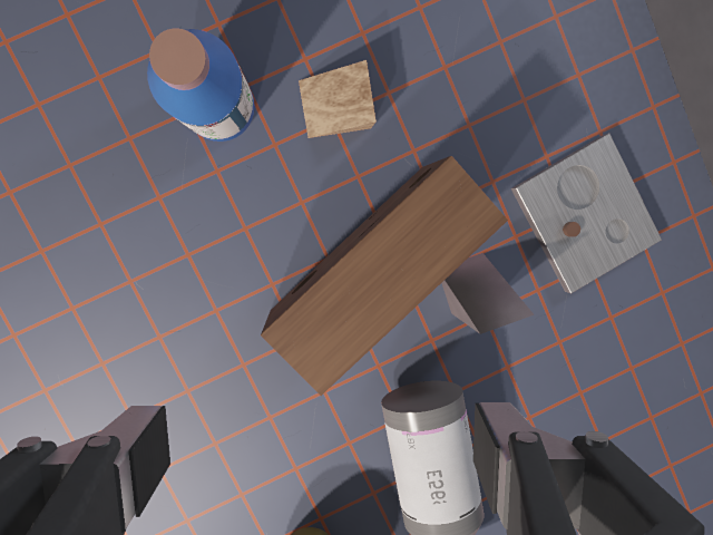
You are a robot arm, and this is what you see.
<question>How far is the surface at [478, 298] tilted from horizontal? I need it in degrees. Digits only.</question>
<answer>63</answer>
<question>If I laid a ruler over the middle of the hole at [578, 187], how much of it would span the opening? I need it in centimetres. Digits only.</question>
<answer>3.7</answer>
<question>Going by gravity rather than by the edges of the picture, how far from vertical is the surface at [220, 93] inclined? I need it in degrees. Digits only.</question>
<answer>29</answer>
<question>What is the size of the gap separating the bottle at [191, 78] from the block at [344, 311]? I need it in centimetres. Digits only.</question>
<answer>12.0</answer>
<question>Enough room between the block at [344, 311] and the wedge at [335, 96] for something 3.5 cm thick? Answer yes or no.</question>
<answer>yes</answer>
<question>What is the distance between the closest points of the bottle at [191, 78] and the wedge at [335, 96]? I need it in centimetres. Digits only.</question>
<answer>3.8</answer>
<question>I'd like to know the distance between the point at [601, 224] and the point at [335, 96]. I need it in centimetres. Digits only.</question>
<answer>24.6</answer>
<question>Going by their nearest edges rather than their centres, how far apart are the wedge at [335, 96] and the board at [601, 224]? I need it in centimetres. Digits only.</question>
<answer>12.9</answer>
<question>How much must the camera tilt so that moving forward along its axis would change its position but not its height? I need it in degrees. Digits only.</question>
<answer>82</answer>
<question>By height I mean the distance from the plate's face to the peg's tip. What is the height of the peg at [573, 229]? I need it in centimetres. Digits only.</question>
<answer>0.6</answer>
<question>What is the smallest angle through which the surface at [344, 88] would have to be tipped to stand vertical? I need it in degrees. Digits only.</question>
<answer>57</answer>
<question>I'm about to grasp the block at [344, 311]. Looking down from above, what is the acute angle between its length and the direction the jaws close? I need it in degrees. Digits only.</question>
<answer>42</answer>
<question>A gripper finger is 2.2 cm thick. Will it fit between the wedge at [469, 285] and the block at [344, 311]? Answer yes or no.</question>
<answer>no</answer>
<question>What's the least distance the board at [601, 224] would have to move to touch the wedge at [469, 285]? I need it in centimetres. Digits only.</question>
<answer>4.7</answer>
